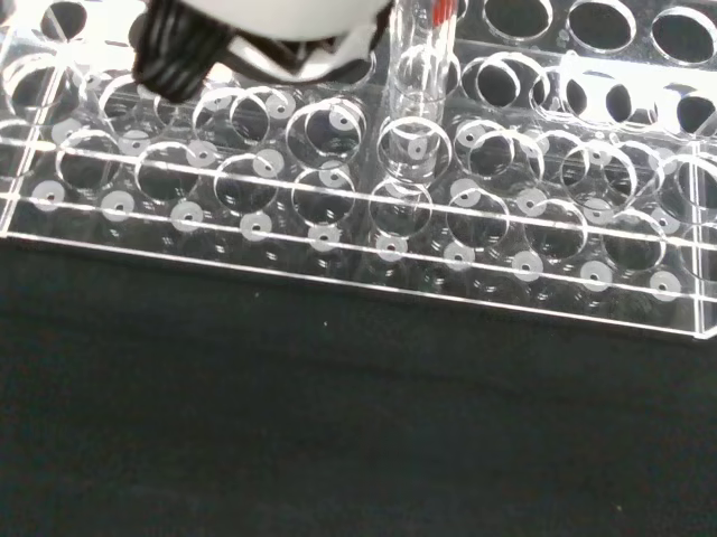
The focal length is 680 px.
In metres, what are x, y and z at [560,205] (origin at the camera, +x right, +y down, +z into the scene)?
(0.073, -0.024, 0.253)

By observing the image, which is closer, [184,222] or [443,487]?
[443,487]

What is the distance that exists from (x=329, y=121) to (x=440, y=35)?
0.084 metres

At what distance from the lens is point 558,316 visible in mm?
241

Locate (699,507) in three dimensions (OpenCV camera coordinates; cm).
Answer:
(10.8, 7.7, 22.2)

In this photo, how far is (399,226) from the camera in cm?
24.5

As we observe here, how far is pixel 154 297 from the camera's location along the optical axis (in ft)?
0.769

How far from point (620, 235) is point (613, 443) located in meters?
0.075

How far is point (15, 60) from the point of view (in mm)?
254

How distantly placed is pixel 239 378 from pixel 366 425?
0.147 feet

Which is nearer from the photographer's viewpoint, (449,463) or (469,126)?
(449,463)

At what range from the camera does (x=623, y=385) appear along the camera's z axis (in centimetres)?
23.4

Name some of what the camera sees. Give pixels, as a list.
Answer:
- clear test tube rack (336, 224)

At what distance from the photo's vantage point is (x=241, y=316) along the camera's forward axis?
234mm

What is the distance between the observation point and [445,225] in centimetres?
24.7

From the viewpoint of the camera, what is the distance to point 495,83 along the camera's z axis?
0.264 meters

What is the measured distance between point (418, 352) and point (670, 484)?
0.091 m
